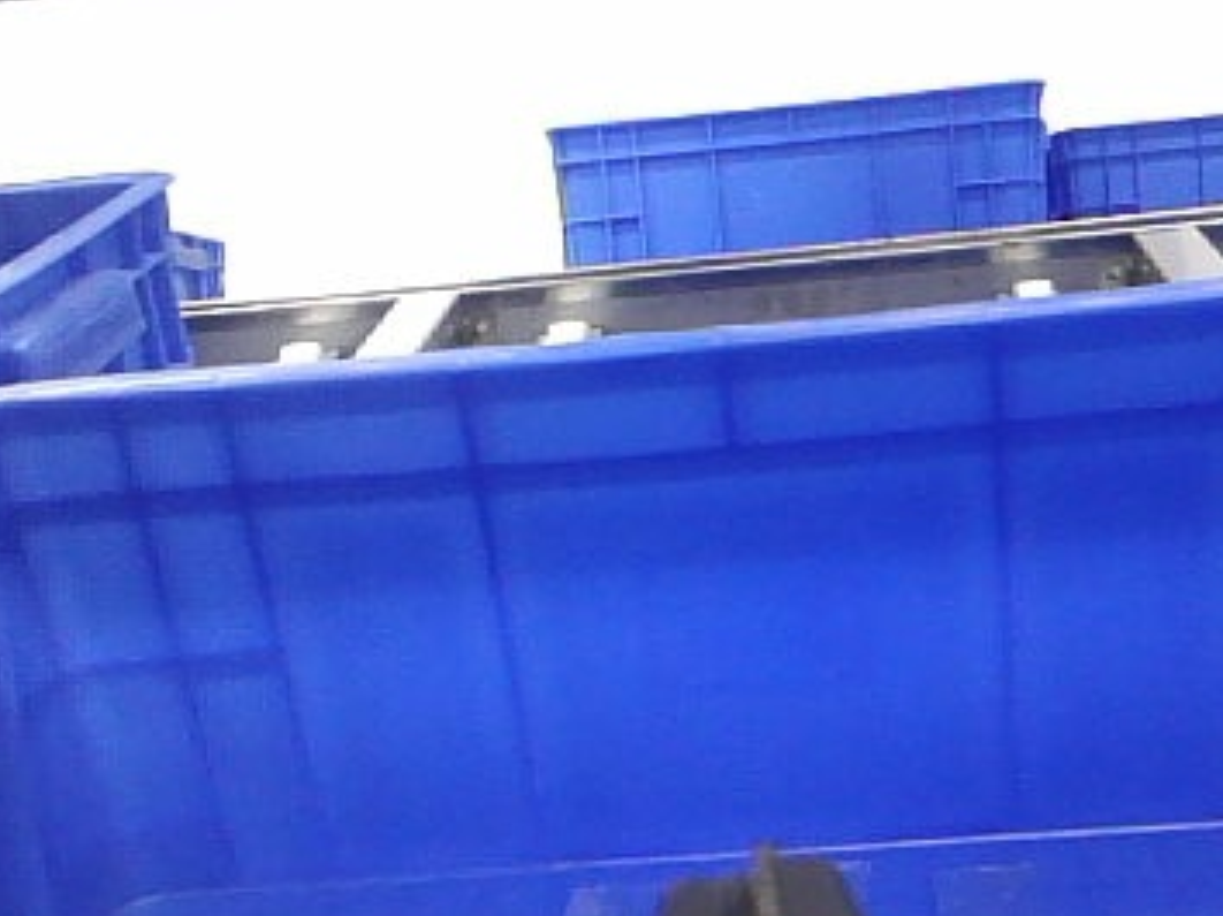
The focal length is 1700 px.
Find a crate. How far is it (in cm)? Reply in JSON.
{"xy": [927, 160], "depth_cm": 147.4}
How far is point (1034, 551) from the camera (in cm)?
45.7
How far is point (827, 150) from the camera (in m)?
1.476
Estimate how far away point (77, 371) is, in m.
0.645
